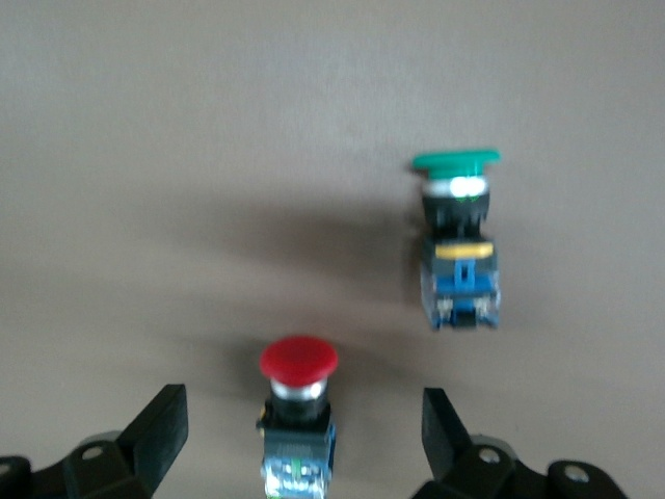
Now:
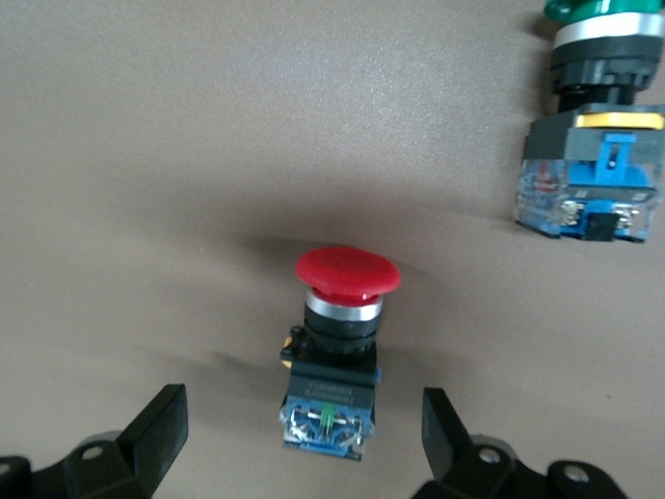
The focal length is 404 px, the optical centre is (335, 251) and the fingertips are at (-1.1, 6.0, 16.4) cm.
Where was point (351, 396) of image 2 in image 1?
[311, 452]
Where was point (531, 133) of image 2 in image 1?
[421, 244]
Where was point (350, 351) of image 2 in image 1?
[306, 420]
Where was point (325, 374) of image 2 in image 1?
[290, 437]
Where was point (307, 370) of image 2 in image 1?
[276, 436]
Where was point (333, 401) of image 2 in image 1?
[298, 456]
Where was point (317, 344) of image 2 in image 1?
[282, 416]
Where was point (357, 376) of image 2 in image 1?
[314, 436]
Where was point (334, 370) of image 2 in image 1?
[296, 434]
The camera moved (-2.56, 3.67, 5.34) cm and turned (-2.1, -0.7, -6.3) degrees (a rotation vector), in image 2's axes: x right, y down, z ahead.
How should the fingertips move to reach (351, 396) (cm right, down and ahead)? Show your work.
Same point in image 1: (311, 452)
Lens distortion: small
With the camera's turn undone = (311, 452) rotated by (2.1, 0.7, 6.3) degrees = (296, 430)
Parallax in x = 296 - 351 = -55 px
Pixels from centre = 296 - 335 = -39 px
Depth = (focal length * move right - pixels from centre * move ahead) / parallax = (404 * (-2.56) - (-39) * 5.34) / (-55) = (-1034.24 - (-208.26)) / (-55) = -825.98 / (-55) = 15.0 cm
Right of the camera = (x - centre x) * depth / focal length = (351 - 335) * 15.0 / 404 = 0.6 cm
Down from the camera = (y - centre y) * depth / focal length = (396 - 251) * 15.0 / 404 = 5.4 cm
From the fingertips = (right, down, depth) - fingertips = (0.6, 5.4, 15.0) - (-1.1, 6.0, 16.4) = (1.7, -0.6, -1.4) cm
Is that point where the fingertips would close? yes
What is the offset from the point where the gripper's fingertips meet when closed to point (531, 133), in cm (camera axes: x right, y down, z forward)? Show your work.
Same point in image 1: (421, 244)
Lens distortion: small
With the camera's turn undone = (421, 244) rotated by (2.1, 0.7, 6.3) degrees = (427, 239)
Parallax in y = 239 - 133 = 106 px
Pixels from centre = 239 - 251 = -12 px
Depth = (focal length * move down - pixels from centre * move ahead) / parallax = (404 * 3.67 - (-12) * 5.34) / 106 = (1482.68 - (-64.08)) / 106 = 1546.76 / 106 = 14.6 cm
Right of the camera = (x - centre x) * depth / focal length = (531 - 335) * 14.6 / 404 = 7.1 cm
Down from the camera = (y - centre y) * depth / focal length = (133 - 251) * 14.6 / 404 = -4.3 cm
From the fingertips = (right, down, depth) - fingertips = (7.1, -4.3, 14.6) - (-1.1, 6.0, 16.4) = (8.2, -10.3, -1.8) cm
Is that point where the fingertips would close? no
